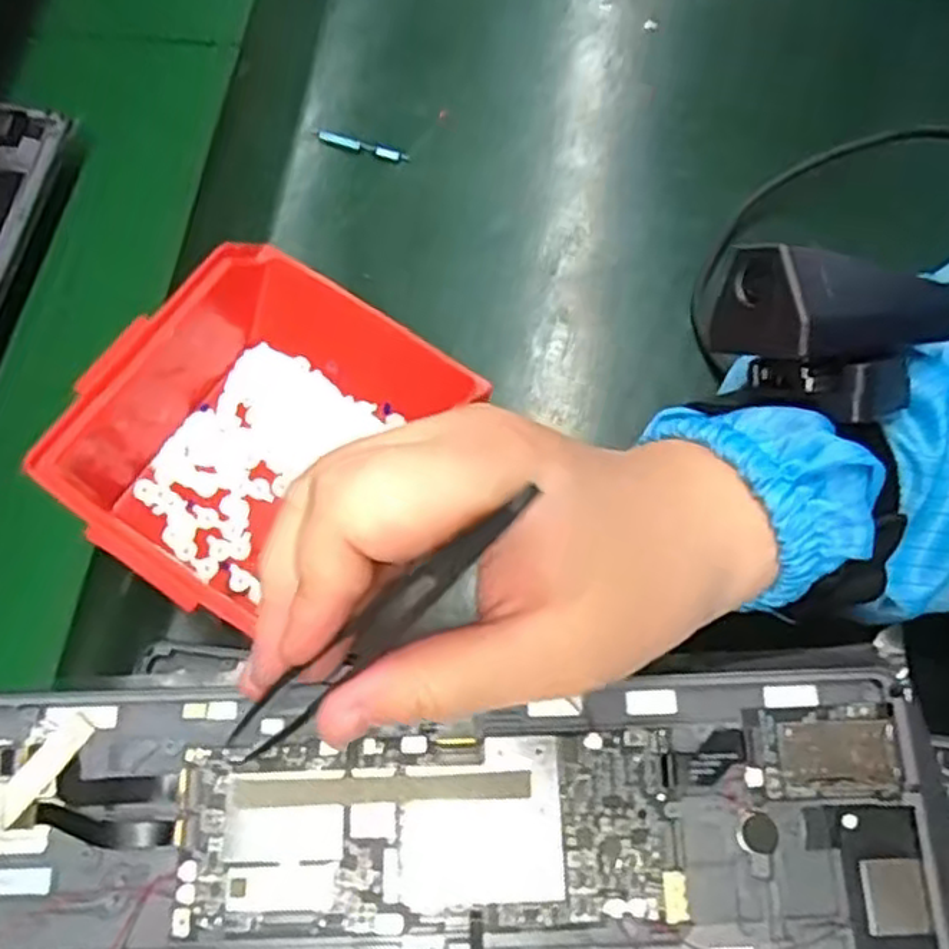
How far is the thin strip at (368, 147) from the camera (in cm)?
43.8
